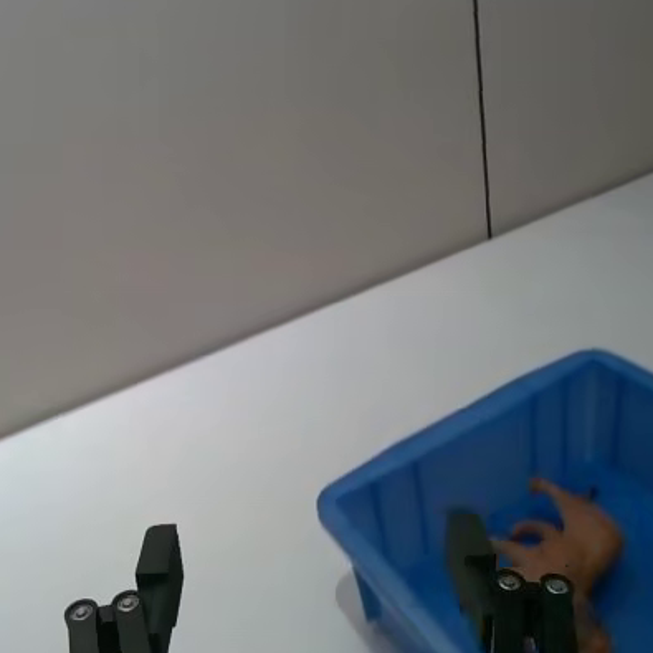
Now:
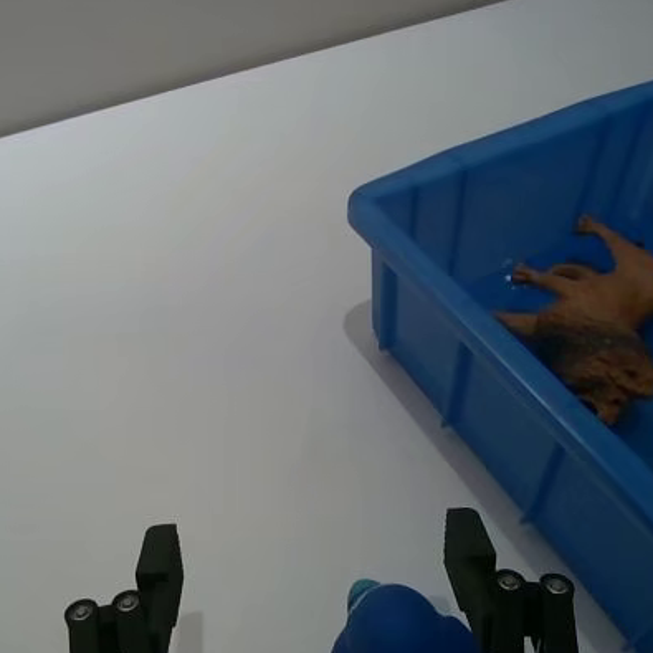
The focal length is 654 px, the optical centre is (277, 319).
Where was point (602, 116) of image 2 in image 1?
[527, 396]
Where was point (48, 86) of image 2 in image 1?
[79, 377]
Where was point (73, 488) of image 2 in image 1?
out of view
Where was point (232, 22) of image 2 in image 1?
[230, 304]
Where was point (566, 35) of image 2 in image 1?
[519, 279]
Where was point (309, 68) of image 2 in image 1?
[300, 334]
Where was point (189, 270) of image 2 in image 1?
[199, 548]
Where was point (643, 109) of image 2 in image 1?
[564, 383]
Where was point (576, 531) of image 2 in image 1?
out of view
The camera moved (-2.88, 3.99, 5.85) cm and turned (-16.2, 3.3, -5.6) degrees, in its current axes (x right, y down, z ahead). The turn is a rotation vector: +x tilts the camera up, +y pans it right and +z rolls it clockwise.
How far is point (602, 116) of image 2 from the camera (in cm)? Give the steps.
Match in image 1: (527, 396)
Lens distortion: small
Without the rotation = (527, 396) rotated by (16.2, -3.3, 5.6) degrees = (485, 232)
Shift in x = 485 - 602 = -117 px
Pixels from centre = 485 - 277 = 208 px
Depth = (focal length * move right - pixels from centre * move ahead) / shift = (654 * (-2.88) - 208 * 5.85) / (-117) = (-1883.52 - 1216.8) / (-117) = -3100.32 / (-117) = 26.5 cm
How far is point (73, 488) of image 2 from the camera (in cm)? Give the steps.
Match in image 1: out of view, so can't triangulate
Depth ≈ 23.8 cm
